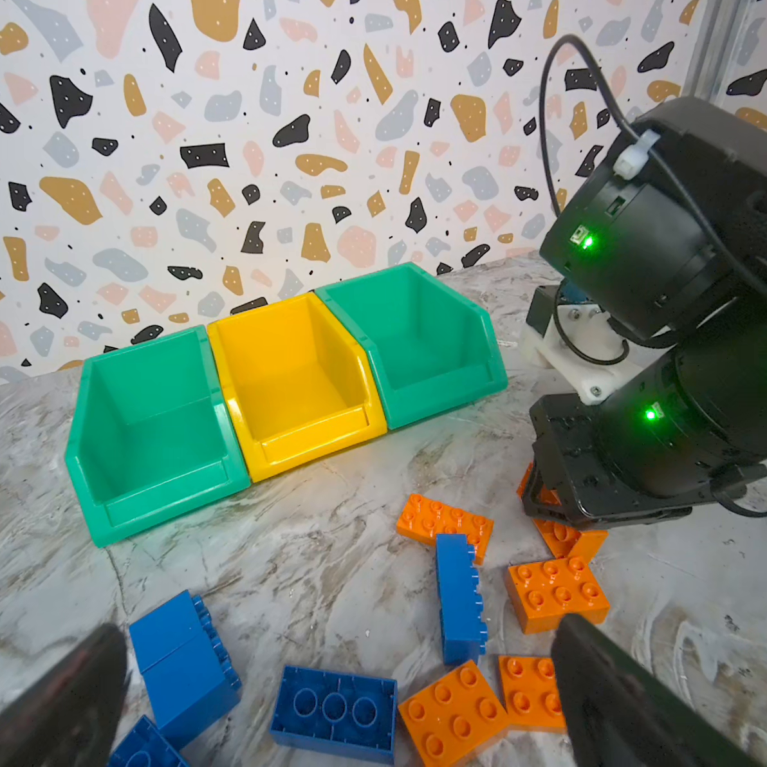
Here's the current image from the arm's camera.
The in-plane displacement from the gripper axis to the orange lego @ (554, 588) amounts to 12.9 cm right and 12.4 cm down.
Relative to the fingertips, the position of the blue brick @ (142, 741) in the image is lower.
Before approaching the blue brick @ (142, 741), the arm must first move 10.1 cm left and 16.0 cm down.
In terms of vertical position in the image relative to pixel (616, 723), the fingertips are further up.
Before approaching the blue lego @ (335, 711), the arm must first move 0.2 cm left and 15.8 cm down.
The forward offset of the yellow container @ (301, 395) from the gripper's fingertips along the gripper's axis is 34.7 cm.
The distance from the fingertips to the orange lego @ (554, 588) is 21.5 cm.
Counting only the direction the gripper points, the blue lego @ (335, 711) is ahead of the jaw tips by 7.3 cm.
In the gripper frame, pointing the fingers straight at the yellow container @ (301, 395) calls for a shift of 4.0 cm left and 11.8 cm down.
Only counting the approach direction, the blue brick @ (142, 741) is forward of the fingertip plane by 6.1 cm.
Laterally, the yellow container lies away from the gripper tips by 4.0 cm left.
